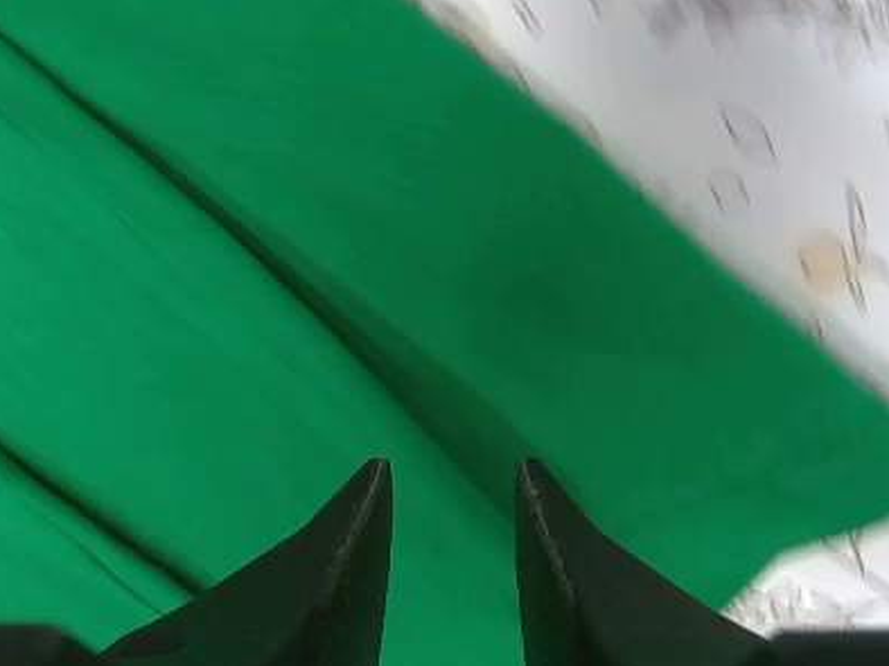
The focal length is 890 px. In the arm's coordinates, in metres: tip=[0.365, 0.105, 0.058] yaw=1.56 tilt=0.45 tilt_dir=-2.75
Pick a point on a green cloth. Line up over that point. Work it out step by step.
Green cloth: at (138, 229)
Spot straight below the gripper: (493, 361)
Error right in the picture ≈ -0.076 m
Error up in the picture ≈ 0.025 m
Picture right, in the arm's axes = (cos(yaw), sin(yaw)) = (cos(1.56), sin(1.56)) = (0.011, 1.000)
Picture up, in the arm's axes = (-sin(yaw), cos(yaw)) = (-1.000, 0.011)
Move = error right · picture right + error up · picture up = -0.076 · (0.011, 1.000) + 0.025 · (-1.000, 0.011) = (-0.026, -0.076) m
Target = tip + move = (0.365, 0.105) + (-0.026, -0.076) = (0.339, 0.029) m
Length of the move = √((-0.026)² + (-0.076)²) = 0.080 m
Lined up to begin with (within 0.02 m)? 0.080 ≥ 0.02, so no
